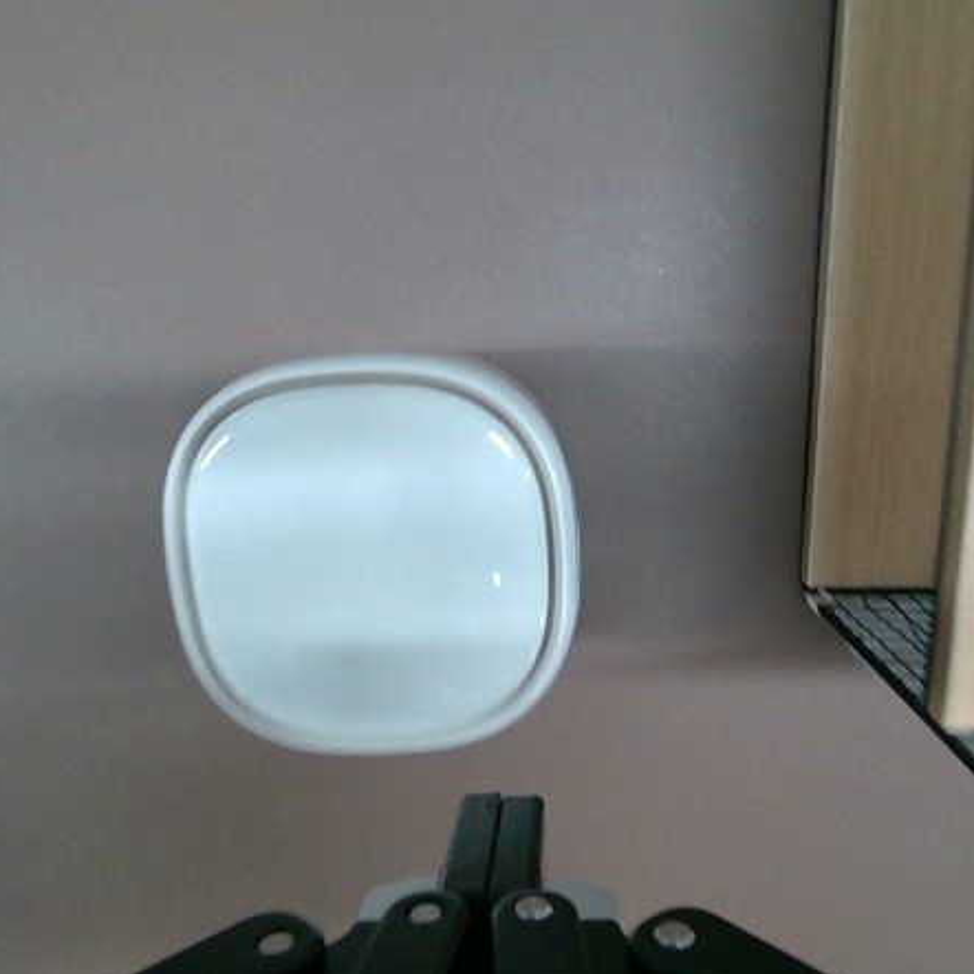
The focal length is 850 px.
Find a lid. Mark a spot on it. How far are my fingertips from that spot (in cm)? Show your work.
Where the fingertips would meet: pixel (509, 822), depth ~ 15.5 cm
Lid: pixel (373, 523), depth ~ 26.8 cm
Ahead = object depth - fingertip depth = 26.8 - 15.5 = 11.3 cm
Right of the fingertips ~ -5.0 cm
Down from the fingertips ~ -5.6 cm
Total distance = sqrt(ahead**2 + right**2 + down**2) = sqrt(11.3**2 + (-5.0)**2 + (-5.6)**2) = 13.6 cm
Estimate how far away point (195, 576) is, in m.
0.269
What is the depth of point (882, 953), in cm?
46.4
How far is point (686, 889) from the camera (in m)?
0.453
